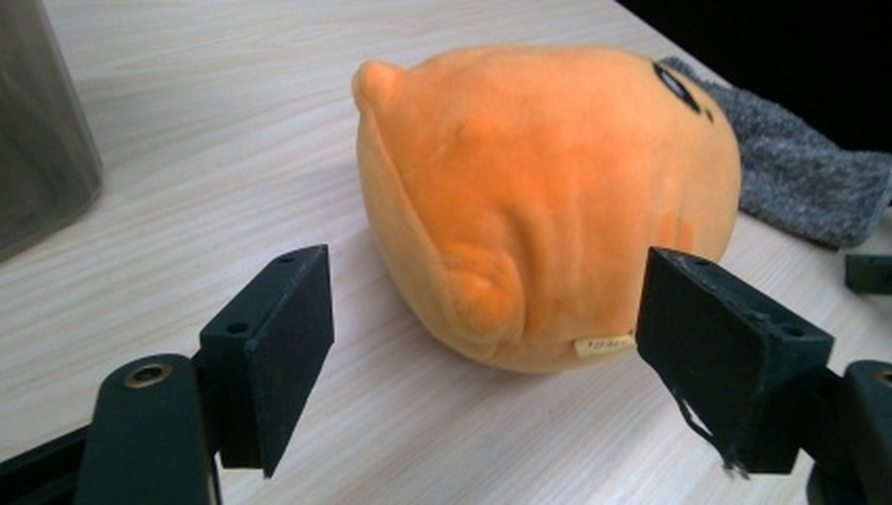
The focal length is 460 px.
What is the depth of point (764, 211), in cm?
28.4
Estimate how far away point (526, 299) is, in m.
0.134
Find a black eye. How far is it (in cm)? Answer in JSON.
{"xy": [667, 78], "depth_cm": 15.6}
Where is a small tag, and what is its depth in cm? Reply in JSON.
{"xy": [592, 348], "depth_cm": 14.2}
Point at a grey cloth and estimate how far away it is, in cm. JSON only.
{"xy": [815, 190], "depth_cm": 28.2}
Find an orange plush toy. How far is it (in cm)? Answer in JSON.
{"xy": [550, 158], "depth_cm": 13.4}
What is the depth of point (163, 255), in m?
0.189
